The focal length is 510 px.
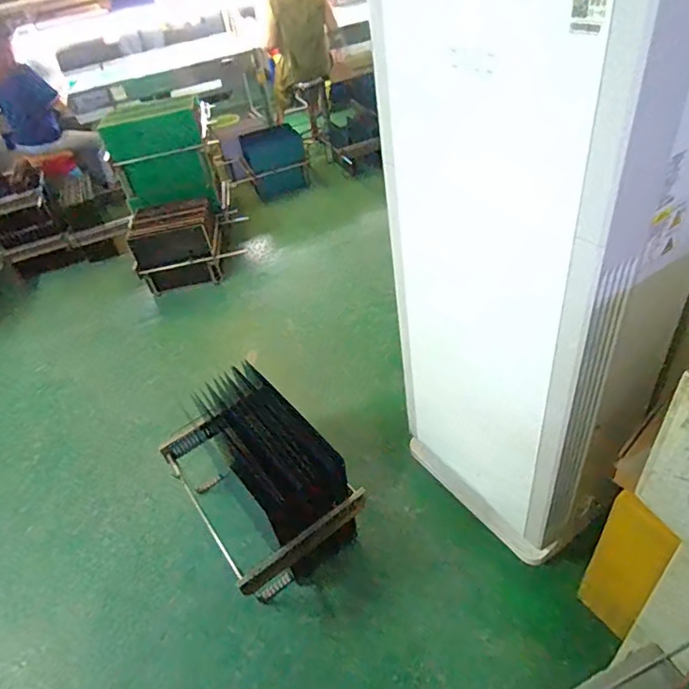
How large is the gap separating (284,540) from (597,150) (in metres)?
1.213

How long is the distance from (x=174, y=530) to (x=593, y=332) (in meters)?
1.479

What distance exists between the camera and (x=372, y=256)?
2835mm

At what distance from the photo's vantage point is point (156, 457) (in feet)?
6.435

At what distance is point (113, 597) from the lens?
1.632 m

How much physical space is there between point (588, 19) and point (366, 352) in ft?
5.554

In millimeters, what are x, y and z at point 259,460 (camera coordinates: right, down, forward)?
(-277, 381, 1685)

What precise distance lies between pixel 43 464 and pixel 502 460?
70.99 inches

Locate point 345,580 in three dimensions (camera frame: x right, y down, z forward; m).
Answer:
(0.003, 0.726, 1.577)

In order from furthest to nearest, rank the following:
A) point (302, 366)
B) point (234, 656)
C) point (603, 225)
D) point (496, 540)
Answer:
point (302, 366)
point (496, 540)
point (234, 656)
point (603, 225)

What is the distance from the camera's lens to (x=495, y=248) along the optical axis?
1.412 m

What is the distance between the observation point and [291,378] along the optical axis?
2233mm

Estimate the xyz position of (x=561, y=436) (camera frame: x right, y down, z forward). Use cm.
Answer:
(48.3, 20.5, 114.3)

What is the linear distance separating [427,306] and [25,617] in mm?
1594

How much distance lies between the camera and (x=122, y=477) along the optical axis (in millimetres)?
1954

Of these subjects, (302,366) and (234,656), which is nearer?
(234,656)

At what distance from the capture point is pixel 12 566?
5.752 feet

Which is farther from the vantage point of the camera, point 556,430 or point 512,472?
point 512,472

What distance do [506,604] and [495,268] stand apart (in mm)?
961

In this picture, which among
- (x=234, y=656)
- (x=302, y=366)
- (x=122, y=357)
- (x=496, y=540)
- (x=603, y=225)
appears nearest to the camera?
(x=603, y=225)

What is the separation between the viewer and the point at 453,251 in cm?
148.7

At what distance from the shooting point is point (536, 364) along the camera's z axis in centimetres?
148.1

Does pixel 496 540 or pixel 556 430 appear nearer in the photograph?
pixel 556 430
